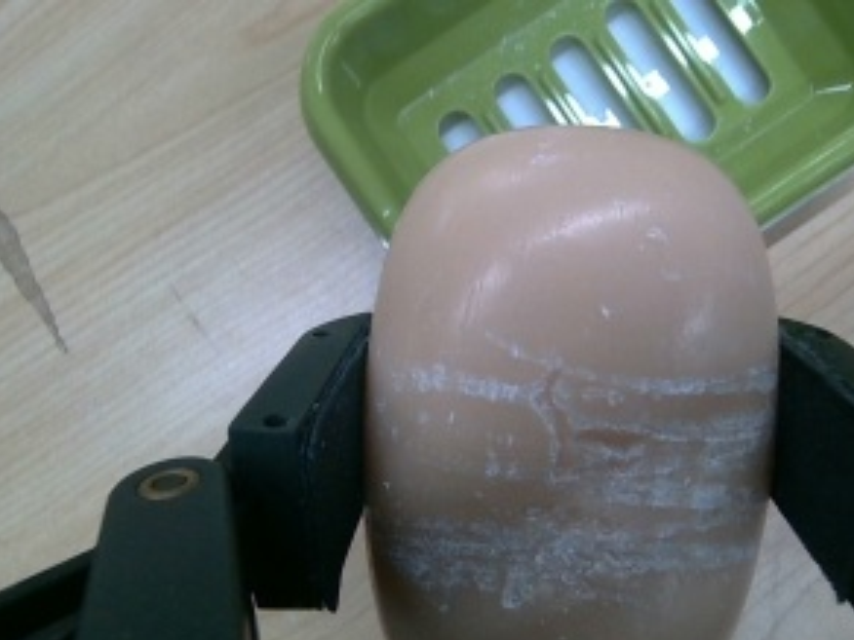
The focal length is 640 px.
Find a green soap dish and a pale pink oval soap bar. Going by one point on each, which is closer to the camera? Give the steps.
Green soap dish: pixel (779, 80), depth ~ 16.9 cm
Pale pink oval soap bar: pixel (571, 355), depth ~ 6.8 cm
Compare the depths: 6.8 < 16.9
Closer: pale pink oval soap bar
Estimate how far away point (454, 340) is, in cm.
7.0
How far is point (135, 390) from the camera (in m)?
0.176
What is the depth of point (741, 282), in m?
0.073
